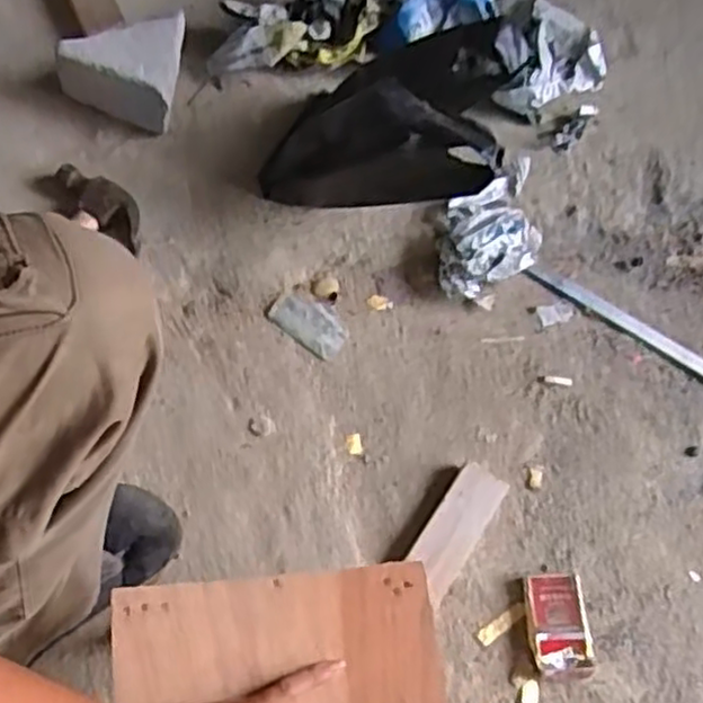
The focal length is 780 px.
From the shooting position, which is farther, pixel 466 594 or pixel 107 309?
pixel 466 594

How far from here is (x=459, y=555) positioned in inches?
30.50

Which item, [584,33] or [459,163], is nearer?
[459,163]

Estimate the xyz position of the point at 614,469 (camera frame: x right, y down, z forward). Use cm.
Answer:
(27.8, 12.8, 86.3)

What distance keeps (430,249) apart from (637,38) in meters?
0.432

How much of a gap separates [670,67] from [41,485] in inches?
39.74

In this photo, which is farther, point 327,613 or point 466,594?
point 466,594

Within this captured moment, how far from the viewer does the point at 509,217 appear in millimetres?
888

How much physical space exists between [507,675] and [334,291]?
0.438 metres

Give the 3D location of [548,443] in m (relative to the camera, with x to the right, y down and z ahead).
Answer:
(0.209, 0.100, 0.863)

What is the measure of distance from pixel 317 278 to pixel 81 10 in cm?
43.9

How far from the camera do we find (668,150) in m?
1.029

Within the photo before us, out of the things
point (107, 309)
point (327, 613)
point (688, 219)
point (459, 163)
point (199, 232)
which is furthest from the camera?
point (688, 219)

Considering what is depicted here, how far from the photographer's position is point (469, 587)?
0.780 m

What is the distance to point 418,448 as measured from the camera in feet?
2.740

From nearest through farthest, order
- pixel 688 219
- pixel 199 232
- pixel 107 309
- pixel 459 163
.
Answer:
pixel 107 309 < pixel 459 163 < pixel 199 232 < pixel 688 219

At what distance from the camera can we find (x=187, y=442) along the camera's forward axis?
79.4 centimetres

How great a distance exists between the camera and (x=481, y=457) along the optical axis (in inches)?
33.05

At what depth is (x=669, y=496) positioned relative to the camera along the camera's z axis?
0.858m

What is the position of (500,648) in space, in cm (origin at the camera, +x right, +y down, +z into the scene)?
(14.5, 29.1, 76.3)

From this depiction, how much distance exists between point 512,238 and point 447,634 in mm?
430

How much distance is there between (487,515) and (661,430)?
0.769ft

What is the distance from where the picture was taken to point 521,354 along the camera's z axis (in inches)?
35.47
